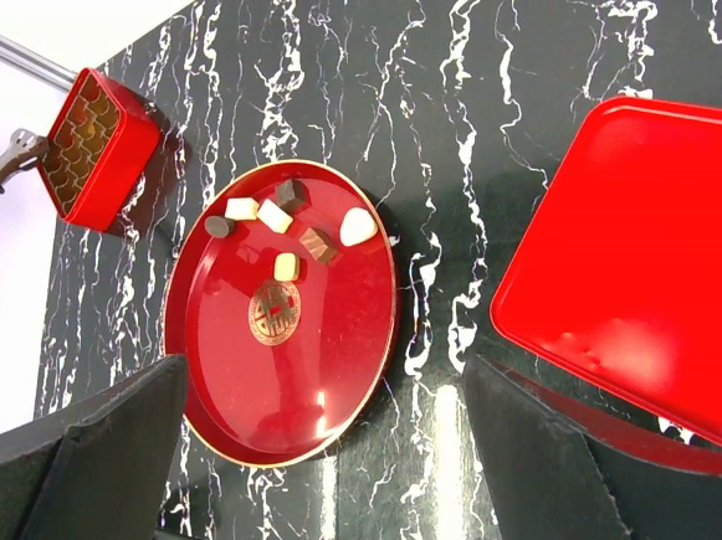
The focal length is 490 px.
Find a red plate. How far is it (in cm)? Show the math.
Location: (287, 359)
Edges: (280, 162), (280, 464)
Apparent size = 464 - 162 = 302 px
True size ≈ 29.7 cm
Depth = focal length · true size / apparent size = 490 · 29.7 / 302 = 48.2 cm
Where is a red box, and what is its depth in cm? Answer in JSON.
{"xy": [105, 137], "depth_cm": 68.8}
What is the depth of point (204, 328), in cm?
55.7
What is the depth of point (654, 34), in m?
0.337
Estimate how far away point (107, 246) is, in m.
0.716
